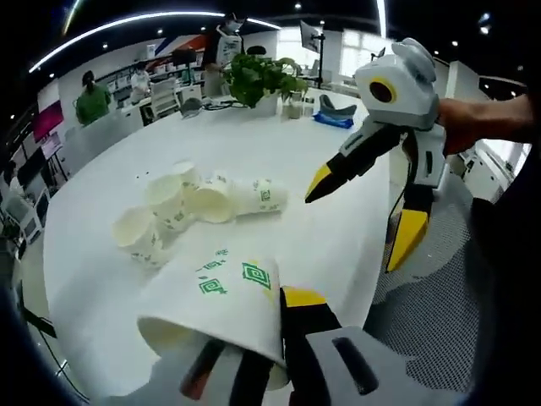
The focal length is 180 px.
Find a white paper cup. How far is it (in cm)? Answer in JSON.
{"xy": [262, 194], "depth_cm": 28.9}
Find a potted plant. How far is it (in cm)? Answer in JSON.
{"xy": [254, 78], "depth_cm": 57.6}
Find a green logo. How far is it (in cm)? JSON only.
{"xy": [252, 272], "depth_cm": 8.8}
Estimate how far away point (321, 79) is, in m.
1.807
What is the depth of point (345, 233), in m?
0.299
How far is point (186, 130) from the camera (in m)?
0.650
